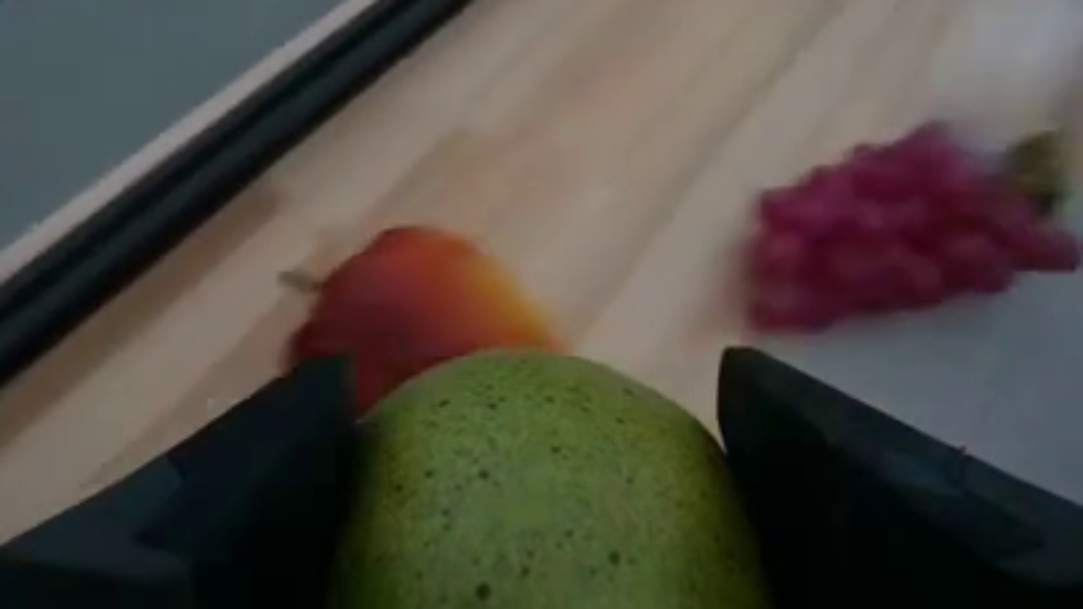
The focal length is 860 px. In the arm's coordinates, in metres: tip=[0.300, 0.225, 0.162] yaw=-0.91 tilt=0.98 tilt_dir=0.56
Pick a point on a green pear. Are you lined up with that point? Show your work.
Green pear: at (541, 533)
Where the gripper would land, going straight down: (549, 399)
Offset right in the picture ≈ -0.005 m
Offset up in the picture ≈ -0.021 m
Picture right, in the arm's axes = (cos(yaw), sin(yaw)) = (cos(-0.91), sin(-0.91)) = (0.614, -0.790)
Picture up, in the arm's axes = (-sin(yaw), cos(yaw)) = (0.790, 0.614)
Move = offset right · picture right + offset up · picture up = -0.005 · (0.614, -0.790) + (-0.021) · (0.790, 0.614) = (-0.020, -0.009) m
Target = tip + move = (0.300, 0.225) + (-0.020, -0.009) = (0.280, 0.216) m
Length of the move = √((-0.020)² + (-0.009)²) = 0.022 m
Lined up (within 0.02 m)? 0.022 ≥ 0.02, so no
